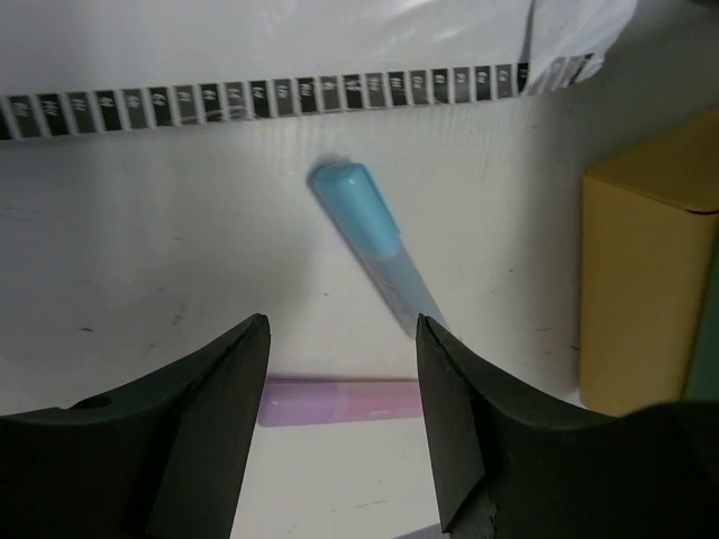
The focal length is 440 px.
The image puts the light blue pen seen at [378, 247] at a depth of 8 in.
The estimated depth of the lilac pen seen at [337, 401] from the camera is 9 in.
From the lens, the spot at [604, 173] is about 9 in away.
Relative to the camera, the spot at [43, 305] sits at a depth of 7 in.
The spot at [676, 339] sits 9 in from the camera.
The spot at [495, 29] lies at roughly 6 in from the camera.
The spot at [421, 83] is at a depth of 6 in.
